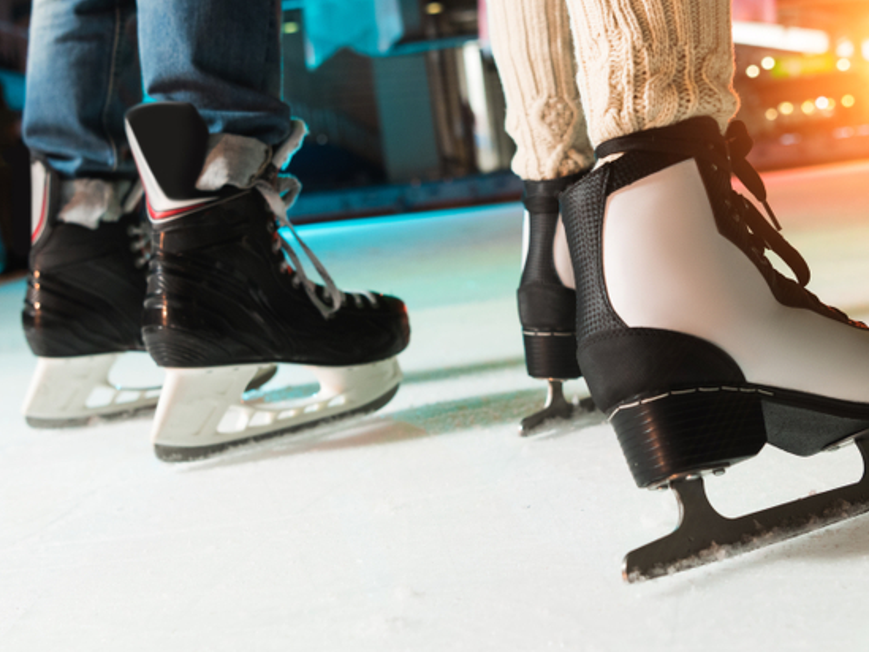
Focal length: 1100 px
Prompt: what depth is the ice skate blade seen at <792, 515> at
[inches]
Response: 25.4 inches

Prompt: Measure the skate boot seen at <730, 345> for me, longest side. [inches]
Response: 10.8 inches

